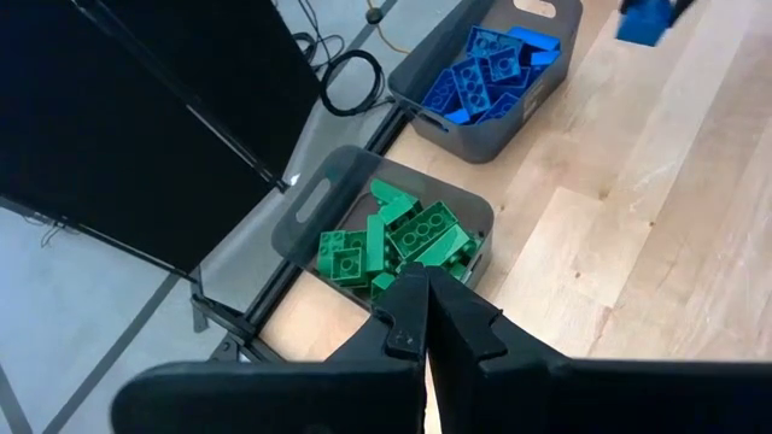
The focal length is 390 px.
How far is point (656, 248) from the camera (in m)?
0.357
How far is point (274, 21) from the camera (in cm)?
149.7
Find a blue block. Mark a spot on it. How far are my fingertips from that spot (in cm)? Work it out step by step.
Where the fingertips would meet: at (425, 289), depth ~ 11.0 cm
Blue block: at (467, 72), depth ~ 46.0 cm
Forward = object depth - fingertip depth = 46.0 - 11.0 = 35.0 cm
Right of the fingertips ~ 8.2 cm
Down from the fingertips ~ -19.4 cm
Straight-line distance = sqrt(forward**2 + right**2 + down**2) = sqrt(35.0**2 + 8.2**2 + (-19.4)**2) = 40.8 cm
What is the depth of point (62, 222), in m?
1.202
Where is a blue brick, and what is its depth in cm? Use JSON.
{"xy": [436, 98], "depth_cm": 48.2}
